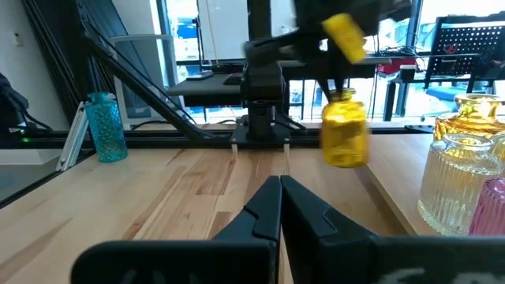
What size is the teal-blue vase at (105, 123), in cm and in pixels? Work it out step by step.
Physical size ≈ 13.8 cm
Endpoints: (97, 92), (115, 161)
Size in pixels = √((115 - 97)² + (161 - 92)²) = 71 px
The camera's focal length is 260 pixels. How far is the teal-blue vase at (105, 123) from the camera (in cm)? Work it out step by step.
Depth = focal length · physical size / size in pixels = 260 · 13.8 / 71 = 50.5 cm
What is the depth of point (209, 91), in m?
0.895
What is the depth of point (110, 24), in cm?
246.5
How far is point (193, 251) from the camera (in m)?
0.034
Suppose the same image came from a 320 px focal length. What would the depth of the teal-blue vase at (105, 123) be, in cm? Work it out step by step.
Depth = focal length · physical size / size in pixels = 320 · 13.8 / 71 = 62.2 cm
